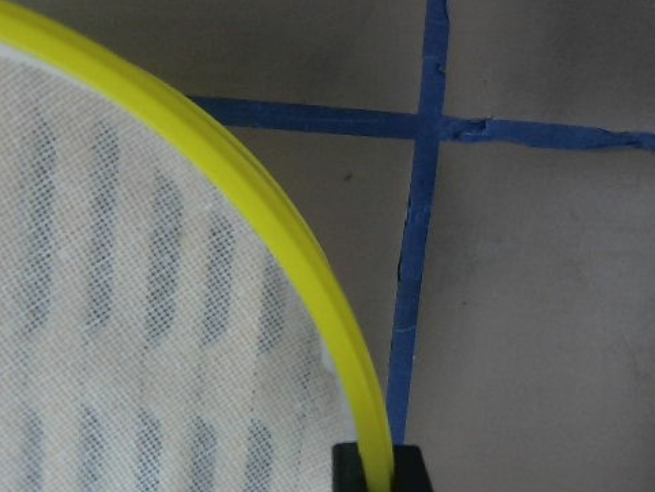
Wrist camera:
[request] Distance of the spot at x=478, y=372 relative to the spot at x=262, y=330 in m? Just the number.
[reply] 0.143
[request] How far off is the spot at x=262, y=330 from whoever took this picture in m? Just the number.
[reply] 0.164
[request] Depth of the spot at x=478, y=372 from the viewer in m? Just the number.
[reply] 0.276
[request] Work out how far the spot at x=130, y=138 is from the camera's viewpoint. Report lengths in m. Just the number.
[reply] 0.155
